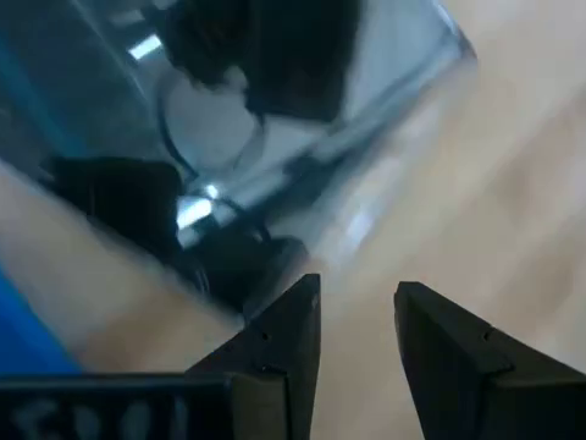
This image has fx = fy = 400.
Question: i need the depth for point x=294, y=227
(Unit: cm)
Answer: Approximately 14.3 cm

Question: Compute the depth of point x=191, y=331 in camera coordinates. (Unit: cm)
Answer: Approximately 13.1 cm

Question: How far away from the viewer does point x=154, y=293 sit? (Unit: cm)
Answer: Approximately 12.5 cm

